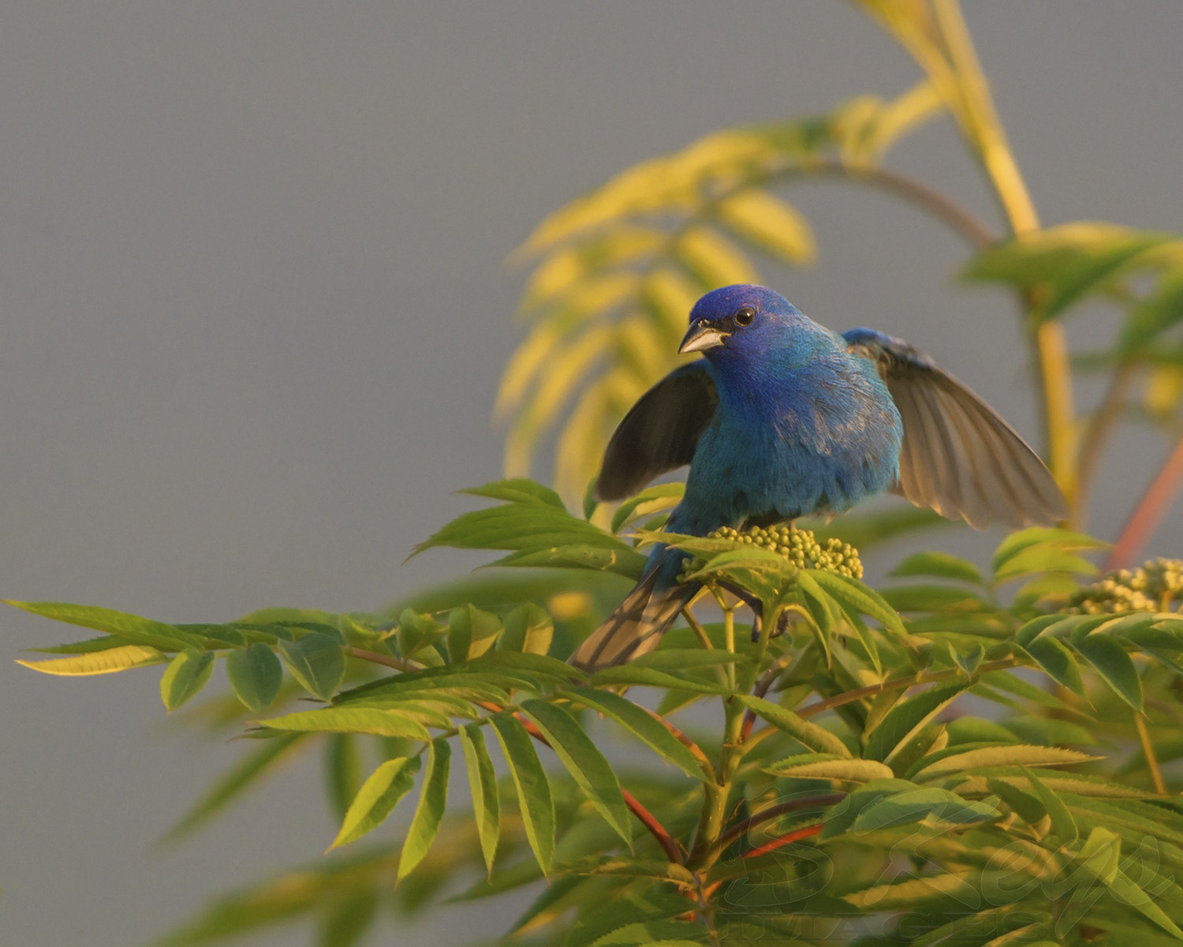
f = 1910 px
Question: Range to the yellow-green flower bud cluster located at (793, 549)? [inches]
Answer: 15 in

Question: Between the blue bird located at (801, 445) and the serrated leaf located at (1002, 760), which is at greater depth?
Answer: the blue bird

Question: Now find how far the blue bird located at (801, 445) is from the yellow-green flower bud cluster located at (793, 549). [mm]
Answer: 82 mm

